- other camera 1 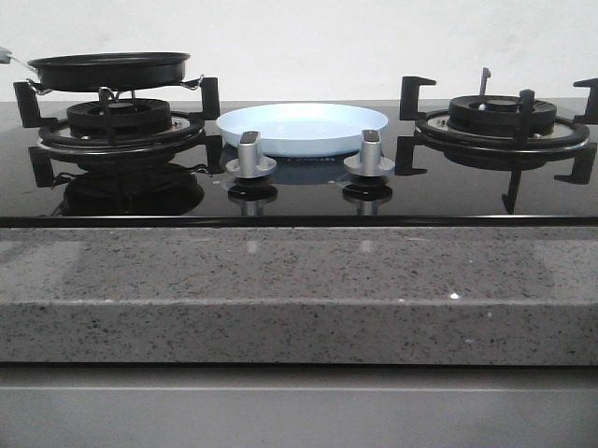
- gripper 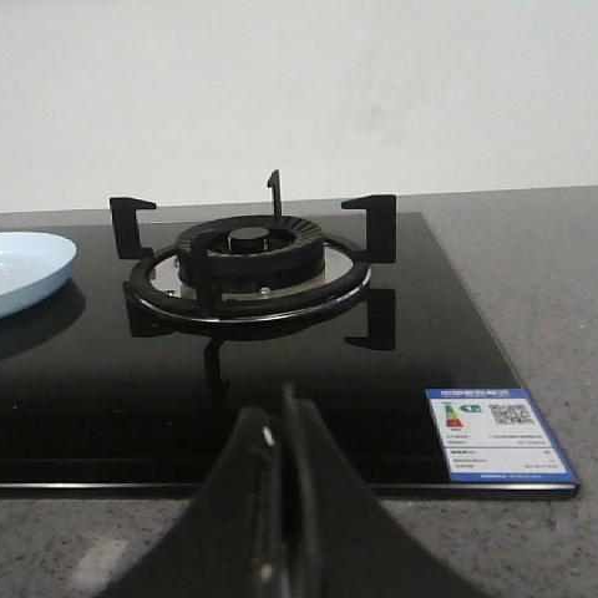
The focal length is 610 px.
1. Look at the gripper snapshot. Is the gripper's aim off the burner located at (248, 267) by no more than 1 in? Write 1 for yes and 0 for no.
0
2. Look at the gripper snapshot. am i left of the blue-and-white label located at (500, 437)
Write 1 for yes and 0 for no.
1
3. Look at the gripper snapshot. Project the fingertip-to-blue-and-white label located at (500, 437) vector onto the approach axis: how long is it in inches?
Moving straight along its axis, the tool tip reaches the level of the blue-and-white label located at (500, 437) after 4.8 in.
